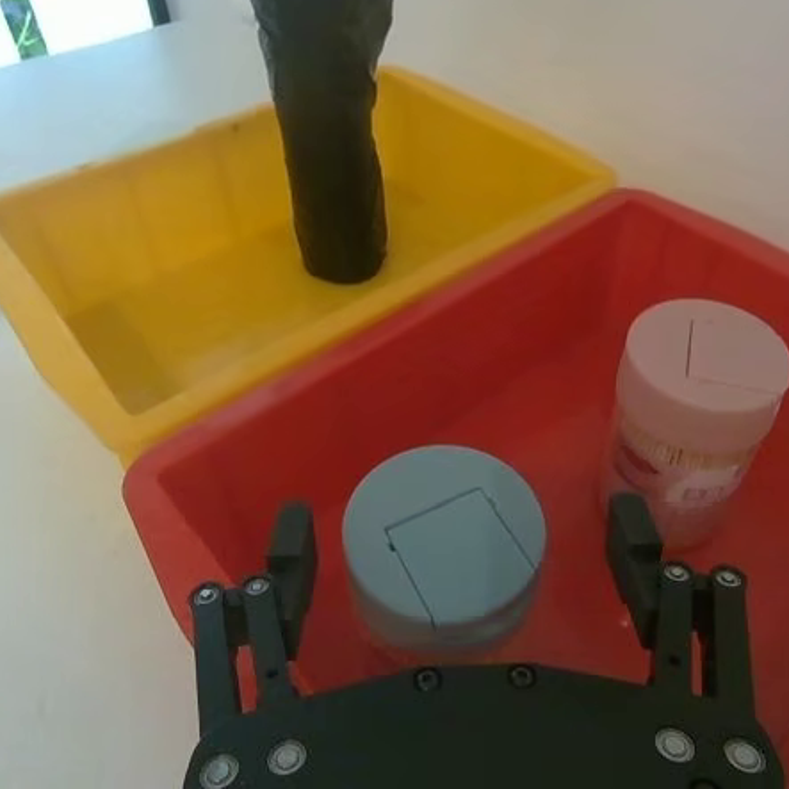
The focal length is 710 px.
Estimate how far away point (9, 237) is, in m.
0.314
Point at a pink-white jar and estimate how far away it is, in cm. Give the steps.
Location: (700, 398)
Edges: (616, 390), (755, 450)
Size in the image = √((755 − 616)² + (450 − 390)²) = 151 px
Physical size ≈ 4.5 cm
Depth = focal length × physical size ÷ size in the image = 710 × 4.5 ÷ 151 = 21.2 cm
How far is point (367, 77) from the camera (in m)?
0.303
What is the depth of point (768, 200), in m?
0.342
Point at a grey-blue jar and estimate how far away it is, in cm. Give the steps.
Location: (446, 540)
Edges: (444, 446), (444, 647)
Size in the image = 647 − 446 = 201 px
Physical size ≈ 5.0 cm
Depth = focal length × physical size ÷ size in the image = 710 × 5.0 ÷ 201 = 17.7 cm
